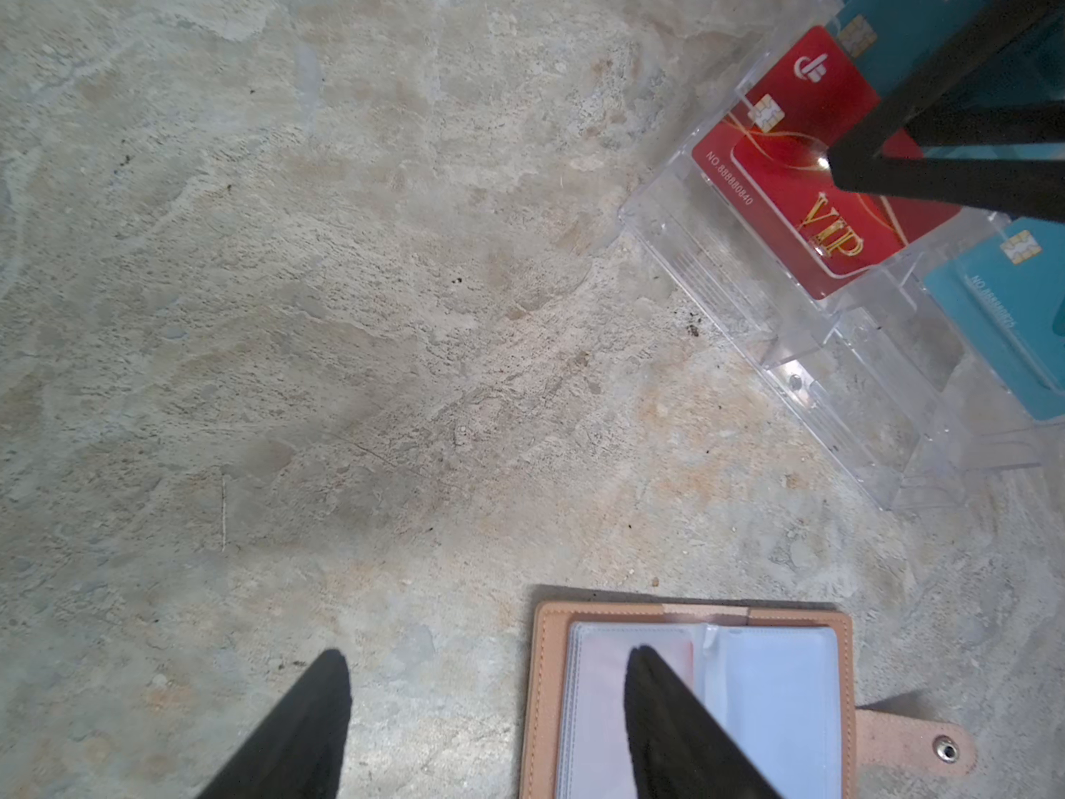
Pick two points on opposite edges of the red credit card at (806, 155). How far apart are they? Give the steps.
True span ≈ 8.6 cm
Endpoints: (754, 87), (887, 258)
Apparent span = √((887 - 754)² + (258 - 87)²) = 217 px
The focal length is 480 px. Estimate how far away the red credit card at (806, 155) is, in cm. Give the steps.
Distance = focal length × true span / apparent span = 480 × 8.6 / 217 = 19.0 cm
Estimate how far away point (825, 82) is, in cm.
18.0
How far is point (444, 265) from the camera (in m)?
0.199
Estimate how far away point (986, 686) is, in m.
0.249
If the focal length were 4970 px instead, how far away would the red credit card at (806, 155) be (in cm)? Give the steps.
Distance = focal length × true span / apparent span = 4970 × 8.6 / 217 = 197.0 cm
